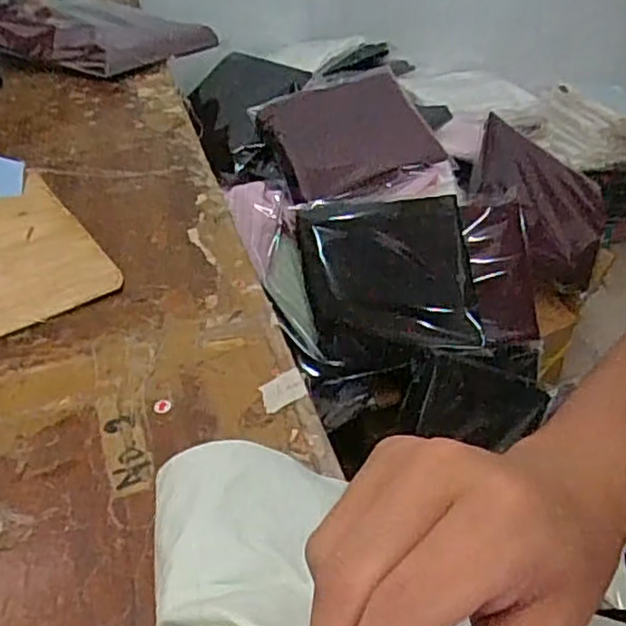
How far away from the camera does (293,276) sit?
109.1 centimetres

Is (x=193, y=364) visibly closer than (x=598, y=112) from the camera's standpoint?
Yes

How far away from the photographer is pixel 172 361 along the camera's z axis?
0.438 metres

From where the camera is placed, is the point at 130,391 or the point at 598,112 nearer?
the point at 130,391

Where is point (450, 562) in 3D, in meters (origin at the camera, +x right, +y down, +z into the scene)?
(0.036, 0.065, 0.174)

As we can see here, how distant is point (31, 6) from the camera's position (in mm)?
948

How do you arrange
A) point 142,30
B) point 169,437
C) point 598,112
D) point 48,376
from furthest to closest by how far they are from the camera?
point 598,112, point 142,30, point 48,376, point 169,437

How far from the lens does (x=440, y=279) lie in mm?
1095

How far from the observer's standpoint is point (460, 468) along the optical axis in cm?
19.3

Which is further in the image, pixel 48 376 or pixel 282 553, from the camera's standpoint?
pixel 48 376

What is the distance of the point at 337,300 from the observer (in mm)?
1070

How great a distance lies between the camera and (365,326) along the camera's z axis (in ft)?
3.435

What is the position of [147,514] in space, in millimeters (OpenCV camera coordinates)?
(-86, 105, 346)

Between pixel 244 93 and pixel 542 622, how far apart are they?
1272 millimetres

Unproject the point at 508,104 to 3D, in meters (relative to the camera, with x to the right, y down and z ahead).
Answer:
(0.450, -0.479, 1.531)

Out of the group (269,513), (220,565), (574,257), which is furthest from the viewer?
(574,257)

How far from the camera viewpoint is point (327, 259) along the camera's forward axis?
3.546 ft

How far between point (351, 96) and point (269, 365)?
0.876 m

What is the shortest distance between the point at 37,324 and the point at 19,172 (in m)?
0.233

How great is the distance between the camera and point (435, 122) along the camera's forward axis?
1260 millimetres

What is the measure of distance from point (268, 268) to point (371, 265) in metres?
0.176

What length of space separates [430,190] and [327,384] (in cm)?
36.0

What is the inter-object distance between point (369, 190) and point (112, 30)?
1.482 feet
